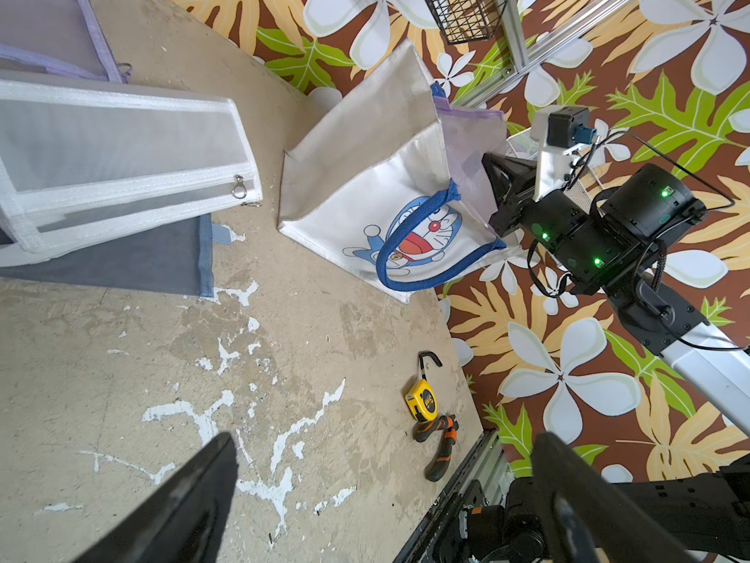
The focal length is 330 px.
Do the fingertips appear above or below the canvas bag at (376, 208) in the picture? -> In the picture, the fingertips are below the canvas bag at (376, 208).
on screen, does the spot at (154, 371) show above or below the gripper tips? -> In the image, the spot at (154, 371) is above the gripper tips.
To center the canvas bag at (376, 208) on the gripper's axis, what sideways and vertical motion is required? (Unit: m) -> Go 0.012 m left and 0.040 m down.
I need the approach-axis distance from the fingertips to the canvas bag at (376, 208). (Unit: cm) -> Approx. 34.7 cm.
